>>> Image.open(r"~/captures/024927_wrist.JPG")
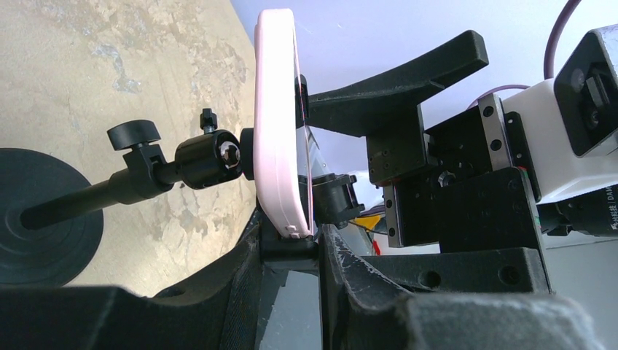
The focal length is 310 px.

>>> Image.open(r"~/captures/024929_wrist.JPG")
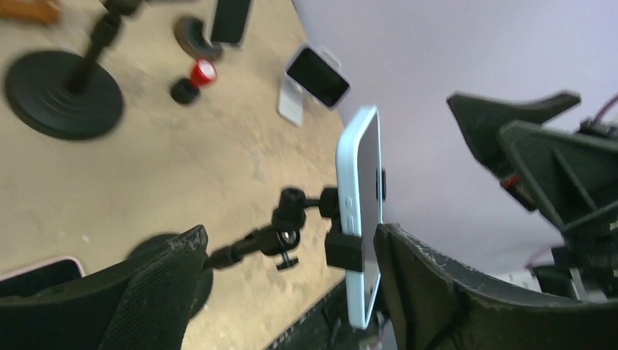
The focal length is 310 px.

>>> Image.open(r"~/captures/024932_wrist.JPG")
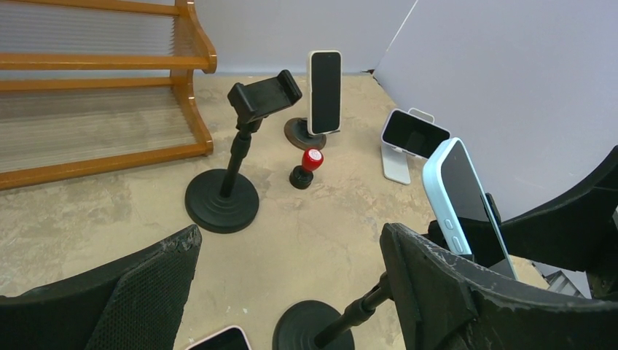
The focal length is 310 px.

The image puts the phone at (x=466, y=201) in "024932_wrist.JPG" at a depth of 20.9 centimetres.
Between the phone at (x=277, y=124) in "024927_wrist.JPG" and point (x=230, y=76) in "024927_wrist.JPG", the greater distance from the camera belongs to point (x=230, y=76) in "024927_wrist.JPG".
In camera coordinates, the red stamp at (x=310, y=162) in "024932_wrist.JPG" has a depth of 52.2 centimetres.
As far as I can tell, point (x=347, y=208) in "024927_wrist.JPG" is 48.8 centimetres from the camera.
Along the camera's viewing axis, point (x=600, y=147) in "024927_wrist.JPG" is 12.9 centimetres out.
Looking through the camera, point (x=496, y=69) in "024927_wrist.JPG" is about 63.9 centimetres away.
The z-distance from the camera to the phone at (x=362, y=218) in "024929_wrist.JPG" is 18.7 centimetres.
